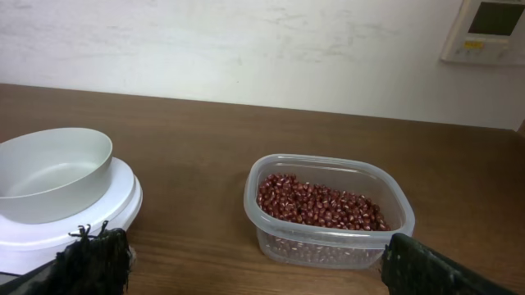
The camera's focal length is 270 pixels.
In the left-right direction, how far is the bowl at pixel x=55, y=160 from the fingers? Measure in cm.
left: 24.4

How much more must the gripper move forward for its fingers to be level with the bowl at pixel x=55, y=160? Measure in cm. Digits only.
20.4

